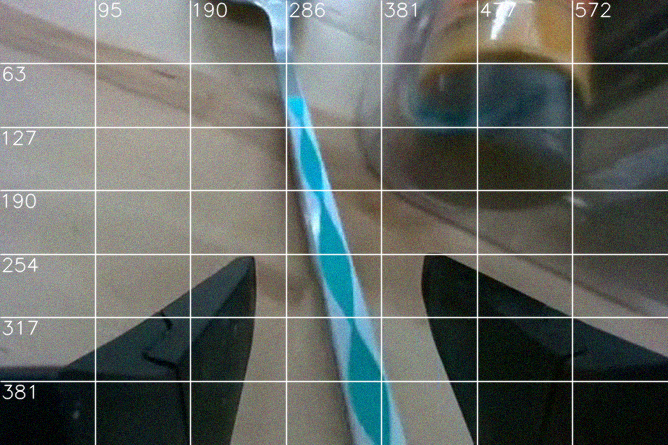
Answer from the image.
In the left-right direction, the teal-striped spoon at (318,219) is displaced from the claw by 0.8 centimeters left.
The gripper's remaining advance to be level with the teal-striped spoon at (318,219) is 2.1 centimeters.
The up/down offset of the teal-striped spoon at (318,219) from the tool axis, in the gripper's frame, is 0.8 centimeters up.
